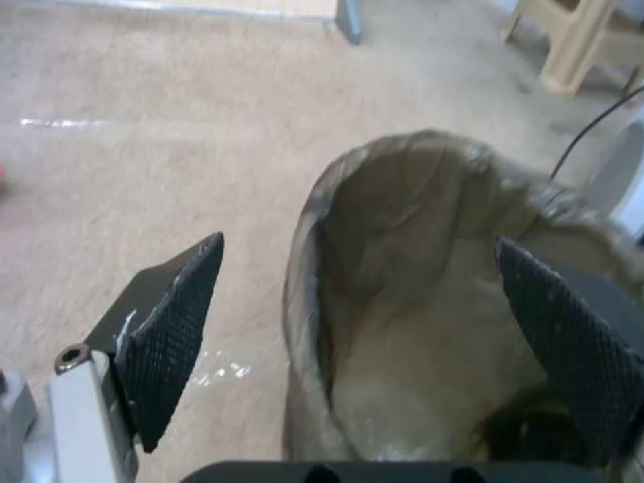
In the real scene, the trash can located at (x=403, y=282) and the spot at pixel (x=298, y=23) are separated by 86 centimeters, point to point.
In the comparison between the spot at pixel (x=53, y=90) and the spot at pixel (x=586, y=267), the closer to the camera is the spot at pixel (x=586, y=267).
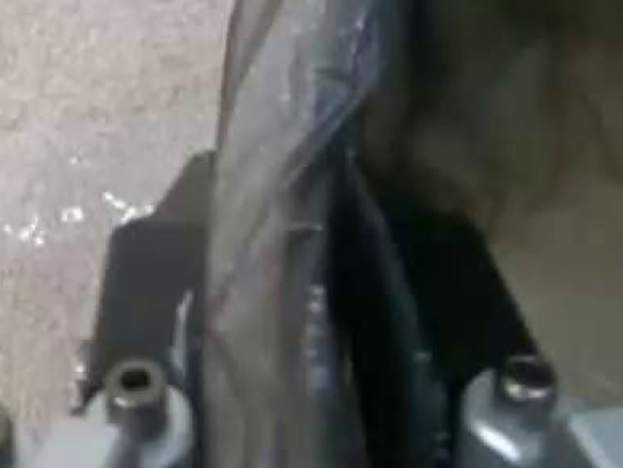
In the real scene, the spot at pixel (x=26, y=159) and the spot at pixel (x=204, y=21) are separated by 10 centimeters, point to point.
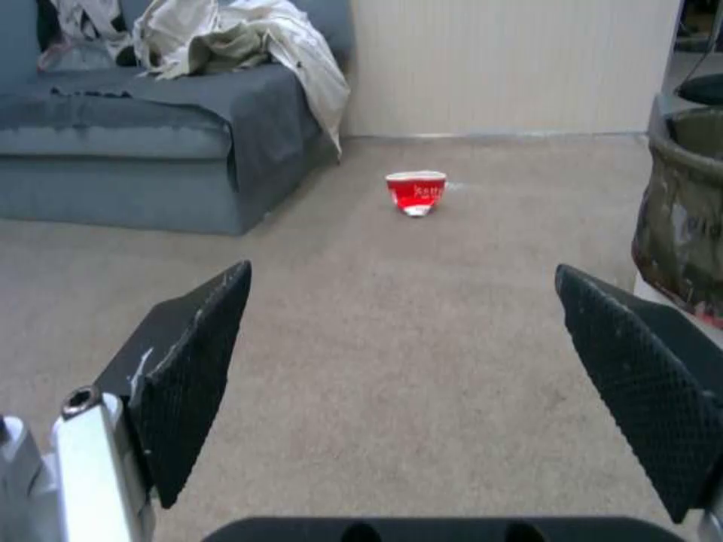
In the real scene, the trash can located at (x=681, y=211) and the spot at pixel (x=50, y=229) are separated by 142 centimeters, point to point.
